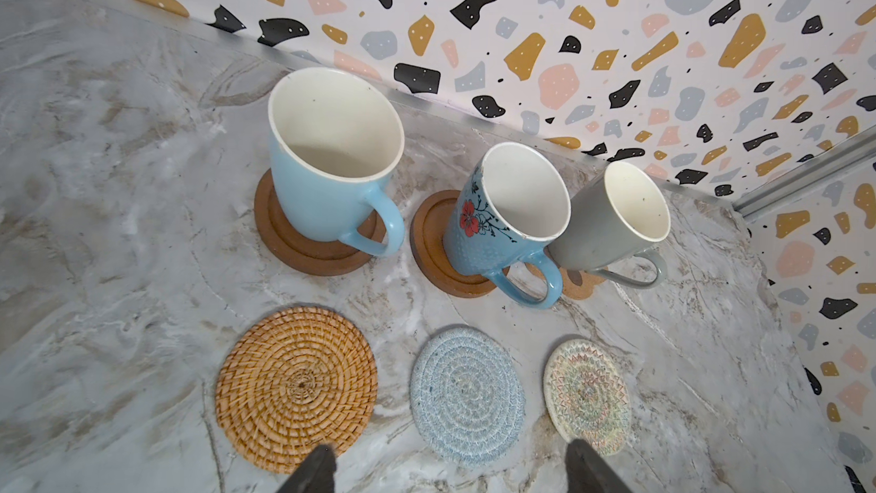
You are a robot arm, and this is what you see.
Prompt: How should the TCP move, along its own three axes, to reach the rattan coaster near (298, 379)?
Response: Left by 10.6 cm, then down by 9.8 cm, then forward by 13.6 cm.

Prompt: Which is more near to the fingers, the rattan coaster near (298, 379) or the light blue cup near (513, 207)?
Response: The rattan coaster.

